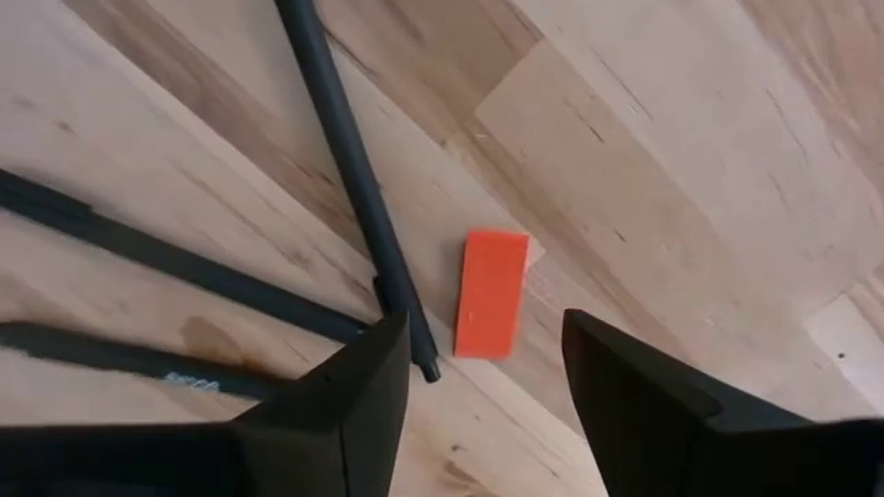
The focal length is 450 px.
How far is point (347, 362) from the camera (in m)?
0.076
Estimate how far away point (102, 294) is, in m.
0.151
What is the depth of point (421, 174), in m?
0.139
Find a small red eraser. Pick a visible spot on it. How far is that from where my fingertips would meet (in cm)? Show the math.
Where the fingertips would meet: pixel (494, 324), depth ≈ 10.9 cm
Small red eraser: pixel (495, 253), depth ≈ 14.4 cm
Ahead = object depth - fingertip depth = 14.4 - 10.9 = 3.5 cm
Right of the fingertips ≈ 0.4 cm
Down from the fingertips ≈ -1.7 cm
Straight-line distance = √(ahead² + right² + down²) = √(3.5² + 0.4² + (-1.7)²) = 3.9 cm
